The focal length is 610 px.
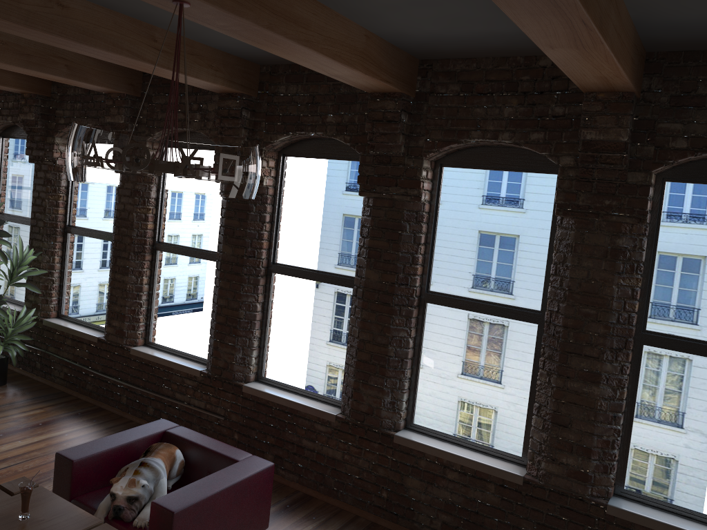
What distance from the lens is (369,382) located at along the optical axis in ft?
15.1

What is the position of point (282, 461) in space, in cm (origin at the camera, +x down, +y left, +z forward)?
(184, 59, 501)

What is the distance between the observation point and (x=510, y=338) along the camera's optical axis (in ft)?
13.8

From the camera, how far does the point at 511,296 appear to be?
4218mm

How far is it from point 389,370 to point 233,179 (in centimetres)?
249

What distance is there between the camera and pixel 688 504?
363cm

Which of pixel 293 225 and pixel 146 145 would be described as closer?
pixel 146 145

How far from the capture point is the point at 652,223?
3.72 m

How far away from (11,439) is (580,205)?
498cm

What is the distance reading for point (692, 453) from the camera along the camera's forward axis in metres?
3.62

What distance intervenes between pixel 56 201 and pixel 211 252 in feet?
7.54

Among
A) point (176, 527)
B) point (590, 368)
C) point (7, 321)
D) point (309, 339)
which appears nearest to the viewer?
point (176, 527)

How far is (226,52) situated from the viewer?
15.5 feet

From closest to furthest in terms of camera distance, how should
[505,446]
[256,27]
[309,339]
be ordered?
[256,27] → [505,446] → [309,339]

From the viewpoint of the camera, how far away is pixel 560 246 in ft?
12.8

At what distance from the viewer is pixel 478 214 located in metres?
4.34

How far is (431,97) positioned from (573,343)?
1.89m

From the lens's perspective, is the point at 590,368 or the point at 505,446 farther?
the point at 505,446

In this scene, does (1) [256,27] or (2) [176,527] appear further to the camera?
(2) [176,527]

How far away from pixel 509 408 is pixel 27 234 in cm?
589

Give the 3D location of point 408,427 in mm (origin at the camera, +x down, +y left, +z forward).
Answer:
(1431, -411, 4584)

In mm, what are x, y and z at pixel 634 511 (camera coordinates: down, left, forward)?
(1636, -1673, 3636)

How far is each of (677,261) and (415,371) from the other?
193 centimetres
